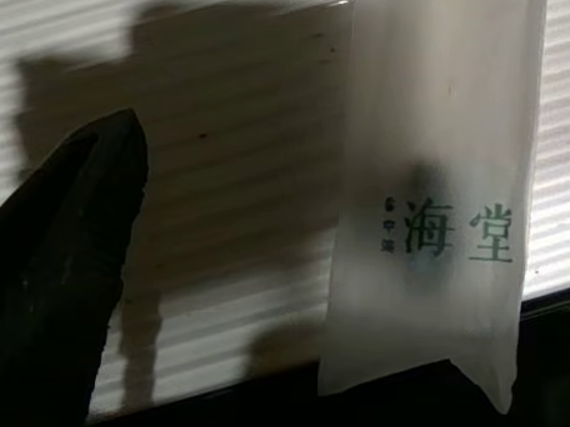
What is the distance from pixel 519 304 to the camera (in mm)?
157

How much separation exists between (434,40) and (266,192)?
0.04 metres

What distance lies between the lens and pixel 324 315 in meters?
0.17

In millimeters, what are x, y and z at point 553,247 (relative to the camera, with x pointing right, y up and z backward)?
(54, -7, -159)

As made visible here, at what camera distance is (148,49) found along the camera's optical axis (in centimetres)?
16.7

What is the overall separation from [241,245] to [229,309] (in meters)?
0.01

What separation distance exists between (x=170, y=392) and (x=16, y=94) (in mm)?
68

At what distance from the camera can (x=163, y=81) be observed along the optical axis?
16.7cm

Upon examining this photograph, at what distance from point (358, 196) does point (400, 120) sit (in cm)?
1.7

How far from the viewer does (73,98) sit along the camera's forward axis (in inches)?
6.61

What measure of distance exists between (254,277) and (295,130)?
0.03 metres

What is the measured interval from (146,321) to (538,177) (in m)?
0.08

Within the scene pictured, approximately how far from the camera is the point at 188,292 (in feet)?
0.54

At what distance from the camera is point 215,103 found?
16.6 centimetres

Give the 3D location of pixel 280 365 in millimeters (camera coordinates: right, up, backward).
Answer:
(0, -30, -165)

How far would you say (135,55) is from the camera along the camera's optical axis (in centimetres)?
16.8

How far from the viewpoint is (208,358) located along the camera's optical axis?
165 mm

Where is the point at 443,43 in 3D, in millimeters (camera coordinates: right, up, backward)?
(31, 33, -155)
